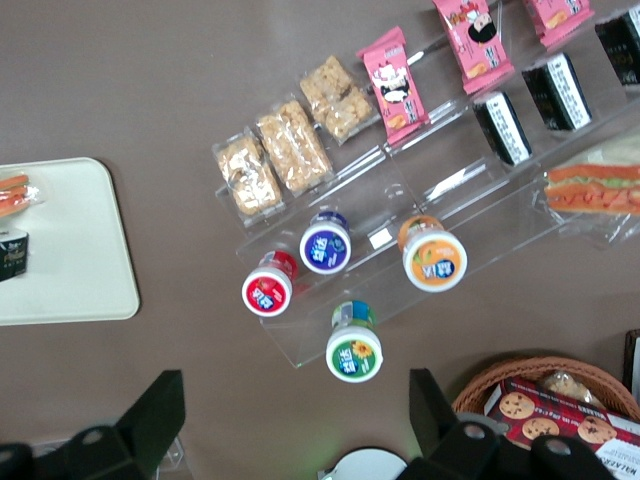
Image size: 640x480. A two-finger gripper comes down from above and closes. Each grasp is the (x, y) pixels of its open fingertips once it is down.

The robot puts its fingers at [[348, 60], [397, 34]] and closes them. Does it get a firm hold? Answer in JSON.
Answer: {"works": false, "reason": "off_balance"}

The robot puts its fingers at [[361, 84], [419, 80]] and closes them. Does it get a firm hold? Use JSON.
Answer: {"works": true}

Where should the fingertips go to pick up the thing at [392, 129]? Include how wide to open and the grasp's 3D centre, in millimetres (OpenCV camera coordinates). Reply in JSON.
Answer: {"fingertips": [[367, 103], [418, 81]], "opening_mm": 68, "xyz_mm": [87, -189, 488]}

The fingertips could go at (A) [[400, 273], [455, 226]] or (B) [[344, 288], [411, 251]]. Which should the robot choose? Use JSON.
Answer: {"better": "A", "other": "finger_hits_object"}

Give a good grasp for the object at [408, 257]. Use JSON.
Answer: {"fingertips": [[395, 272], [465, 232]]}

